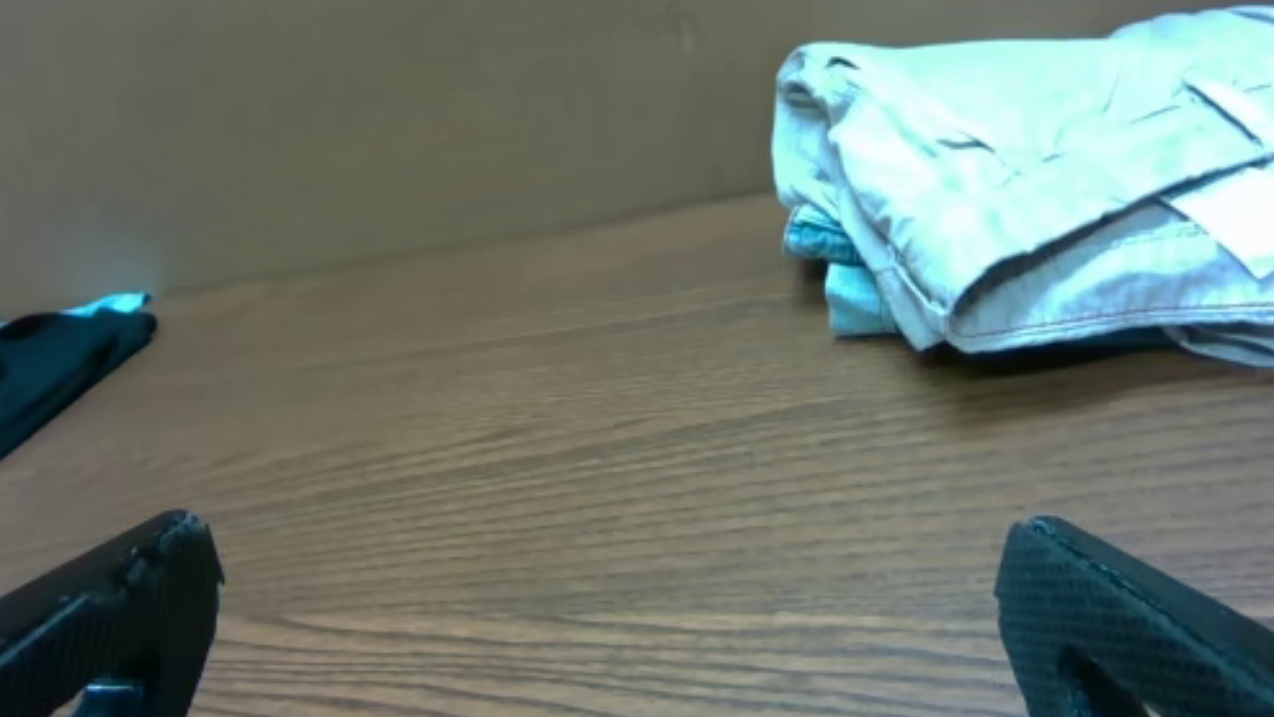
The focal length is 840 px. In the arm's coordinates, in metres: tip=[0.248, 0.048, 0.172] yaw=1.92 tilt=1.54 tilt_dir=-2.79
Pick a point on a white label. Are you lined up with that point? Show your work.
White label: at (1254, 215)
Where the gripper would land if lowered straight down: below the picture
Gap right in the picture ≈ 0.224 m
Gap up in the picture ≈ 0.225 m
Picture right, in the arm's axes = (cos(yaw), sin(yaw)) = (cos(1.92), sin(1.92)) = (-0.342, 0.940)
Picture up, in the arm's axes = (-sin(yaw), cos(yaw)) = (-0.940, -0.342)
Move = gap right × picture right + gap up × picture up = 0.224 × (-0.342, 0.940) + 0.225 × (-0.940, -0.342) = (-0.288, 0.134) m
Target = tip + move = (0.248, 0.048) + (-0.288, 0.134) = (-0.040, 0.182) m
Distance to move = √((-0.288)² + 0.134²) = 0.318 m
Lined up (within 0.02 m)? 0.318 ≥ 0.02, so no
